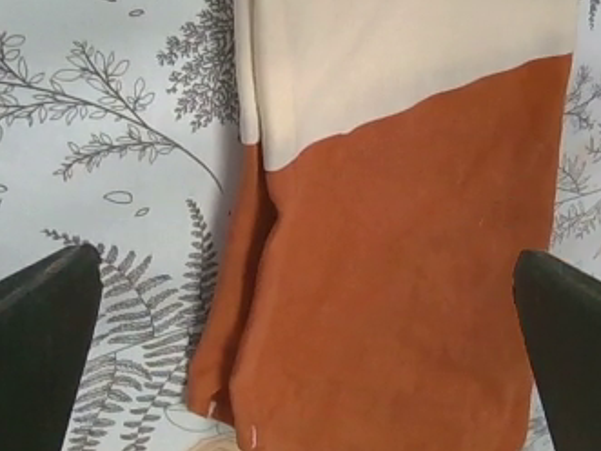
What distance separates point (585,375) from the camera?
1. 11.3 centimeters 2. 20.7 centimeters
1
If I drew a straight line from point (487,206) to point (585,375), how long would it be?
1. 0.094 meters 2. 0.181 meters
2
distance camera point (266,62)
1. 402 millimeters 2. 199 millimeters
2
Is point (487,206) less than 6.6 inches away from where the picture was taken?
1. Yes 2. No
2
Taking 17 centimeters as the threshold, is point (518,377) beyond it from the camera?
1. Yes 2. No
1
